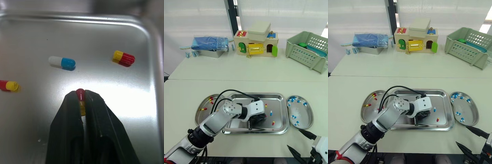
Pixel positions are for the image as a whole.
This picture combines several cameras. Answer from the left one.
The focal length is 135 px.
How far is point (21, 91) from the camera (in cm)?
11.5
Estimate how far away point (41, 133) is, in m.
0.100
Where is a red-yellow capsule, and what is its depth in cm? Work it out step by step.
Pixel: (80, 92)
Endpoints: (79, 88), (85, 113)
Span in the image = √((85 − 79)² + (113 − 88)²) = 26 px
Real span ≈ 2.0 cm
Distance from the camera = focal length × real span / span in the image = 135 × 2.0 / 26 = 10.4 cm
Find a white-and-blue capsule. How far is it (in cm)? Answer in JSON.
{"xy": [62, 62], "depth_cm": 11.3}
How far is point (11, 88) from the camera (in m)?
0.105
